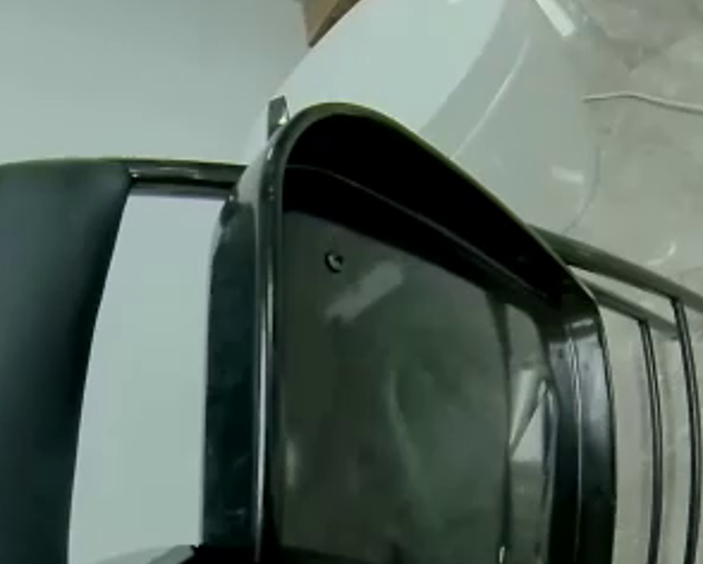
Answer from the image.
dist the point at (170,340) to the point at (120,390)? In cm, please. Round it. Say it as you would aloud. -> Sixteen centimetres
Range to the point at (120,390)? In cm, please. Round it. Say it as you would aloud. -> Sixty-three centimetres
From this vantage point, how far off is the point at (359,48)? In cm, please. Round it. Say it as you would aloud. -> Sixty centimetres
Distance of the point at (82,51) relative to the point at (359,48)? In cm, please. Round it. Say it as you would aloud. -> Ninety-one centimetres
Which one's further back, the point at (335,63) or the point at (252,94)? -> The point at (252,94)
